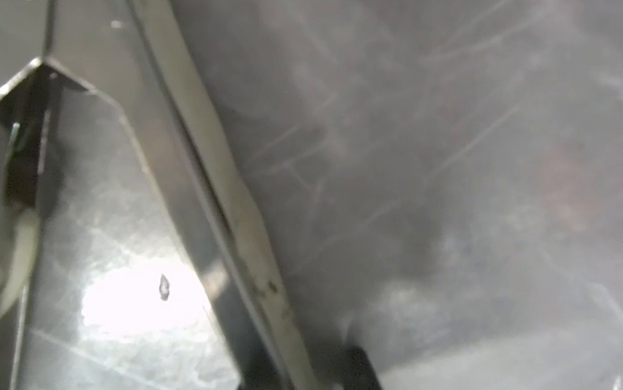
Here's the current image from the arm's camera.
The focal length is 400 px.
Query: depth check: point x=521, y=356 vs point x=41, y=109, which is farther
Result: point x=521, y=356
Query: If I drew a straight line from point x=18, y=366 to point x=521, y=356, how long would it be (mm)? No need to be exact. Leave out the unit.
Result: 115
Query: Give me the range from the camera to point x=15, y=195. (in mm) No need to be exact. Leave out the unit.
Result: 75
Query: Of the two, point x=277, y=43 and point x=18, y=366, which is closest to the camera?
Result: point x=277, y=43
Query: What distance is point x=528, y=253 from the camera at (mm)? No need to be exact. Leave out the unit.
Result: 85
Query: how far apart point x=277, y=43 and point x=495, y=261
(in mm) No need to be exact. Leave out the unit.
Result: 59
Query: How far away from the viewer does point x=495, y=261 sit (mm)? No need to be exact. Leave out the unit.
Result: 86
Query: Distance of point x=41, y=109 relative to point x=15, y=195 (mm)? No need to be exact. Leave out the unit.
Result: 17
